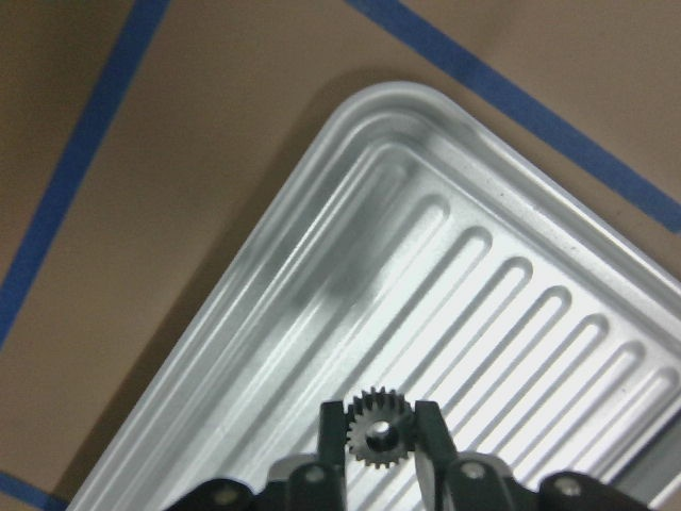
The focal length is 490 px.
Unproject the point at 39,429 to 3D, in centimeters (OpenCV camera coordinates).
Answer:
(-12.5, 7.2, 20.3)

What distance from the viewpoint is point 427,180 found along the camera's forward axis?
0.588 feet

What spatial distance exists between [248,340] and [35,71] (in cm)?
12.1

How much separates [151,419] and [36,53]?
14.2cm

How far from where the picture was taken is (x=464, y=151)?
17.5 centimetres

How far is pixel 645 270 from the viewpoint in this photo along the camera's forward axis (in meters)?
0.184

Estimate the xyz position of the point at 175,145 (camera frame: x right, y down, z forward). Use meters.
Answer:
(-0.060, -0.039, 0.177)

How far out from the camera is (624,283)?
18.9 cm

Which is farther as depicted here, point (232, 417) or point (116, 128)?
point (232, 417)

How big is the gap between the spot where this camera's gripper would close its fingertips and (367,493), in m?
0.067

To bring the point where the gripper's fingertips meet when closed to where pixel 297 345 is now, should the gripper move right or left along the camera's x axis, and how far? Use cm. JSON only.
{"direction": "left", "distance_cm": 3.0}

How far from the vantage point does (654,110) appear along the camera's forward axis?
177 millimetres

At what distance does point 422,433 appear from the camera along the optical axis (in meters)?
0.132

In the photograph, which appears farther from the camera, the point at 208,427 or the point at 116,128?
the point at 208,427

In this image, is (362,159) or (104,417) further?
(104,417)

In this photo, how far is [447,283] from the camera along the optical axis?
0.620 ft

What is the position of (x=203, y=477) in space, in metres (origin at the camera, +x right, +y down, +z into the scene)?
(-0.058, 0.093, 0.208)

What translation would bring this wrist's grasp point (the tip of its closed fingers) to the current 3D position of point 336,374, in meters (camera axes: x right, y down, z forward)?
(-0.014, -0.010, 0.037)

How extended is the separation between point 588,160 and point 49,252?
20.3cm

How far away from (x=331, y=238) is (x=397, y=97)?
2.17 inches

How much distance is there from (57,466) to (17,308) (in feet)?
0.234

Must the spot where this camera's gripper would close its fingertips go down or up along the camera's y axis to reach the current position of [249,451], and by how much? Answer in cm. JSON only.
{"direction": "down", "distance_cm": 2.4}

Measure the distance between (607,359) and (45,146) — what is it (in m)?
0.228

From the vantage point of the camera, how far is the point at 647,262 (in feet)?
0.593

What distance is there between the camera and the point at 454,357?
7.73 inches
